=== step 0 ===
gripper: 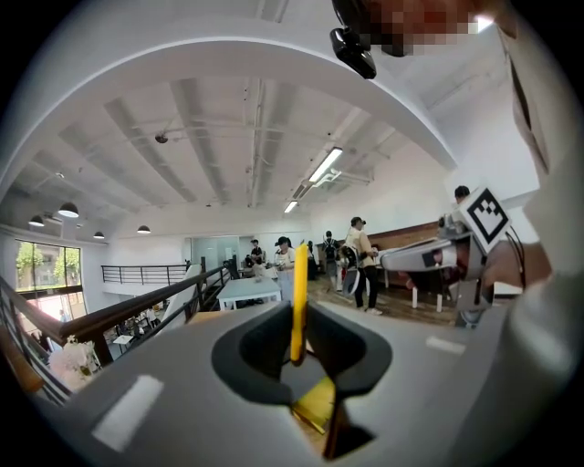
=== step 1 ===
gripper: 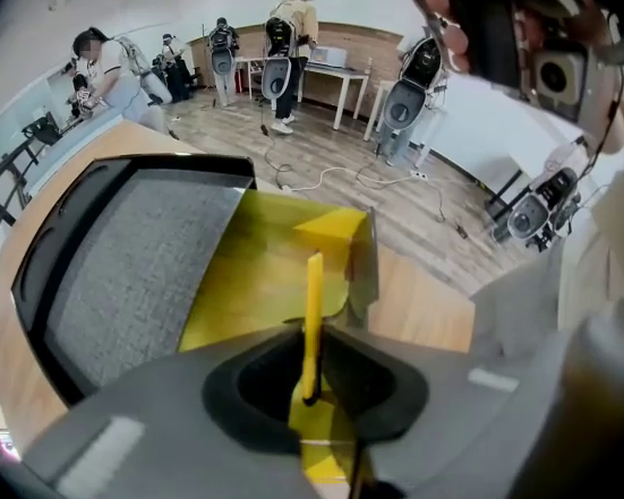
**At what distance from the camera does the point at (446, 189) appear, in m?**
1.67 m

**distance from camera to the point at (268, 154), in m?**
1.57 m

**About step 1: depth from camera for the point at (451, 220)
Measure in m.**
1.42 m

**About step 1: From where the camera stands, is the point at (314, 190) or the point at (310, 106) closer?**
the point at (314, 190)

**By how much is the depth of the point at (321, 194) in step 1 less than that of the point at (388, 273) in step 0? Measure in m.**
1.75 m

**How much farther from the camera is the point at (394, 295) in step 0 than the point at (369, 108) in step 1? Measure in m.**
0.33 m

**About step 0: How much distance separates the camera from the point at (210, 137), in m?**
2.14 m

